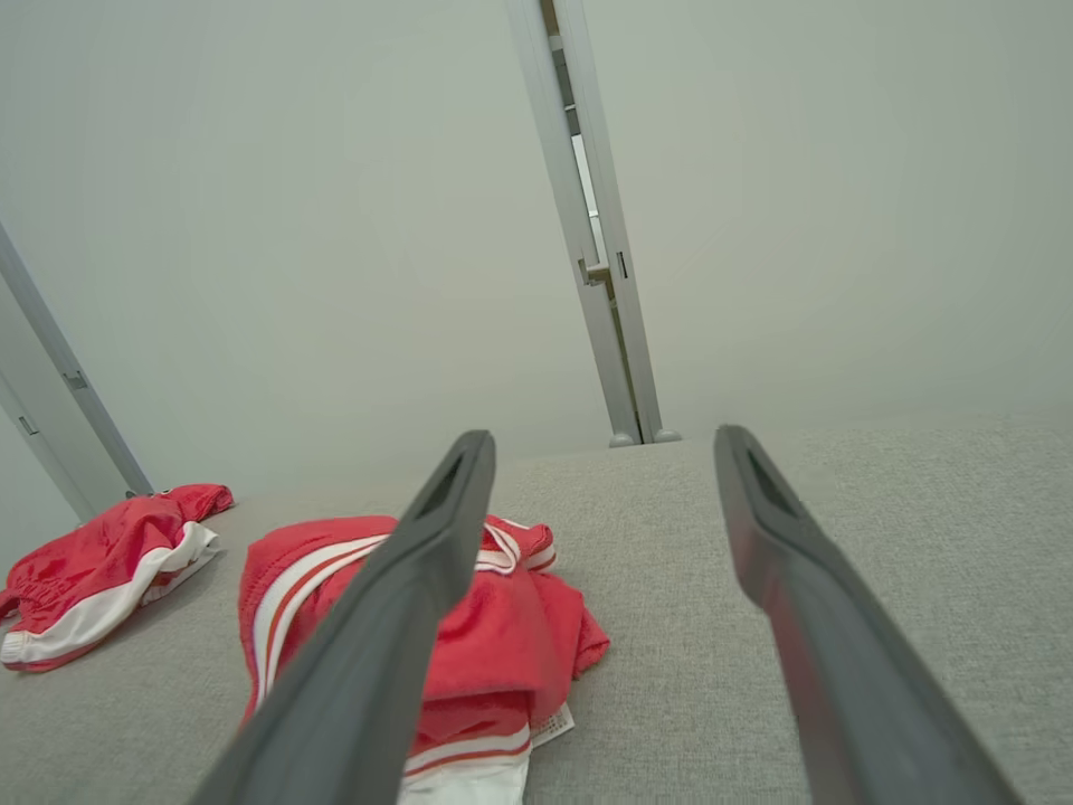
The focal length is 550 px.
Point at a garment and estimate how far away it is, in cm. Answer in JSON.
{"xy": [120, 562], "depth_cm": 41.3}
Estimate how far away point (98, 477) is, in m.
1.033
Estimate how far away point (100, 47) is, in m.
0.743
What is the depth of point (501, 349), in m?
0.808
